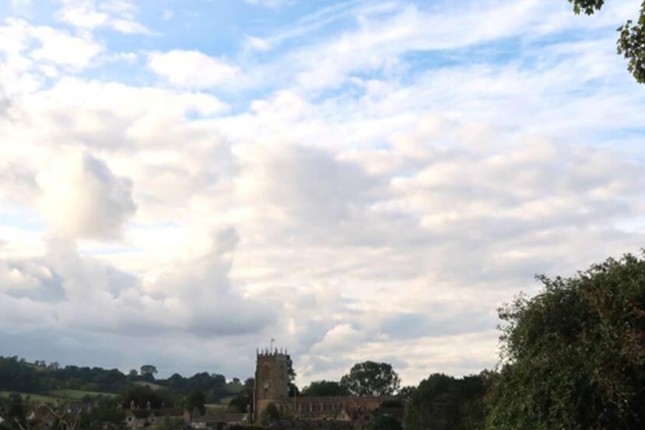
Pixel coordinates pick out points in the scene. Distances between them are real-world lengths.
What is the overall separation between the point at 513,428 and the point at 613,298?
364cm

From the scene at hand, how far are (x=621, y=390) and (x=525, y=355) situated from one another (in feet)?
9.13

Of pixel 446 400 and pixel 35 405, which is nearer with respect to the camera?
pixel 35 405

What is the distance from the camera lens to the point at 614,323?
1821cm

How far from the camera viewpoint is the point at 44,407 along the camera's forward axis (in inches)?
193

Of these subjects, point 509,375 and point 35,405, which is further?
point 509,375

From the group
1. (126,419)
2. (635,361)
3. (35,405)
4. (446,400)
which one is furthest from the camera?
(126,419)

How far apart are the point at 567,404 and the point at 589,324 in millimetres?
2290

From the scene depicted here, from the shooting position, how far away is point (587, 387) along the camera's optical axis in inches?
681

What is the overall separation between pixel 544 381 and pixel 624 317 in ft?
7.37

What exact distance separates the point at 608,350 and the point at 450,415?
3800 cm

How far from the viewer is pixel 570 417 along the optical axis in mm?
17128

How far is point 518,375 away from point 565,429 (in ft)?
6.89

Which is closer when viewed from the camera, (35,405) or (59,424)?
(59,424)

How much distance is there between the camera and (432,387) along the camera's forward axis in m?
57.8

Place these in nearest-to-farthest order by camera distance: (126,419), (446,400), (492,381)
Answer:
(492,381)
(446,400)
(126,419)

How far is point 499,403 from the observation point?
64.1 feet

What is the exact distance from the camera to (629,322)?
58.9ft

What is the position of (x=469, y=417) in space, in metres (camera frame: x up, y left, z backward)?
(-10.17, -7.37, -41.48)

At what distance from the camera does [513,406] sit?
735 inches

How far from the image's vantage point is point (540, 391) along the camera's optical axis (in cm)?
1795

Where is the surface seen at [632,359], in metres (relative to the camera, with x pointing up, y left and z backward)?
(-2.99, -6.41, -17.12)

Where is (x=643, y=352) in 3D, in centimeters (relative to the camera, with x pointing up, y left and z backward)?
(-282, -658, -1693)
